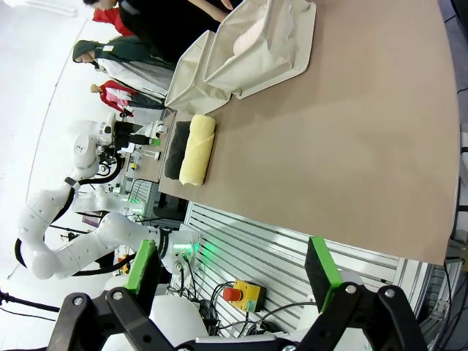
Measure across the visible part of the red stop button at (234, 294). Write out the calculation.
Real span ~ 5.2 cm
Edges: (222, 294), (242, 294)
Span in the image = 242 - 222 = 20 px
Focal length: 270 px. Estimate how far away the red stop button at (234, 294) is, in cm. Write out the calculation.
Depth = focal length * real span / span in the image = 270 * 5.2 / 20 = 70.2 cm
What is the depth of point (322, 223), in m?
0.40
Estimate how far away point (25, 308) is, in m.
2.48
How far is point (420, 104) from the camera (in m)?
0.29
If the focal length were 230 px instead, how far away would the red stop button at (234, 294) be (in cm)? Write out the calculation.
Depth = focal length * real span / span in the image = 230 * 5.2 / 20 = 59.8 cm
